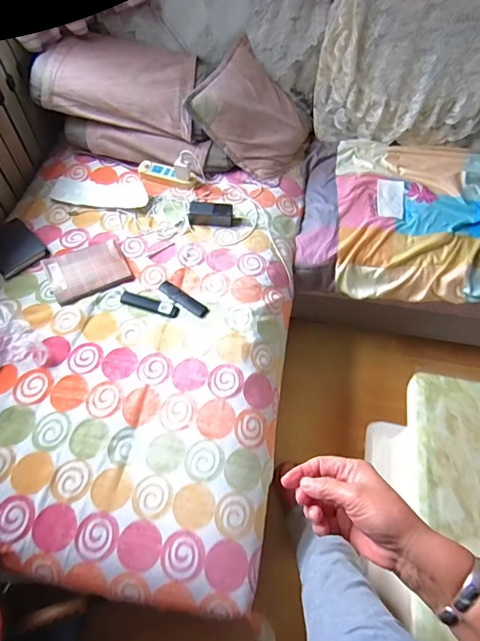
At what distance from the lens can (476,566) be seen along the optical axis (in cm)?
33.2

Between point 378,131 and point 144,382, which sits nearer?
point 144,382

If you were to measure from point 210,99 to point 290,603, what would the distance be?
1.357m

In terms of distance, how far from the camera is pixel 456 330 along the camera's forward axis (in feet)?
4.824

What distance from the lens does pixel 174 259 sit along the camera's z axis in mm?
1139

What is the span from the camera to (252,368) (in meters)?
0.979

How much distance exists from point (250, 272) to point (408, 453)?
643 millimetres

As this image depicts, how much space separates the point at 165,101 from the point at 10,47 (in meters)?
0.458

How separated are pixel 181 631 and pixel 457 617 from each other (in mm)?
965

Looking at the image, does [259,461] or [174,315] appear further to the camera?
[174,315]

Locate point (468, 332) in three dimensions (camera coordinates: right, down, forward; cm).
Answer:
(81.1, 4.4, 145.3)

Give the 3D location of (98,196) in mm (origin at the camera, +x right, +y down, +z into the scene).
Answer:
(-432, -378, 1250)

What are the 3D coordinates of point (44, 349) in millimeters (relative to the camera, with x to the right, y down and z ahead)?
(-464, 70, 971)

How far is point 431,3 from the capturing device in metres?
1.151

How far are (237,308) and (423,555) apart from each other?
0.765 meters

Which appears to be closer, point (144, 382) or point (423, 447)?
point (423, 447)

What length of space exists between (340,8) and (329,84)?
192 millimetres

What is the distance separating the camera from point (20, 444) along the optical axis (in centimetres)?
87.8

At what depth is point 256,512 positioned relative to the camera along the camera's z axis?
33.59 inches

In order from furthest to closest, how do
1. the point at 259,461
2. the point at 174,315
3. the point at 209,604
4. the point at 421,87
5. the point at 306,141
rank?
the point at 306,141
the point at 421,87
the point at 174,315
the point at 259,461
the point at 209,604

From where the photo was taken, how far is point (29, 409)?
3.002 ft

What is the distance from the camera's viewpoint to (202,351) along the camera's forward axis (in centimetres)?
99.2

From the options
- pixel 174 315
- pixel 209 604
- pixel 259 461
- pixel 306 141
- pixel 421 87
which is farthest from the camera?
pixel 306 141
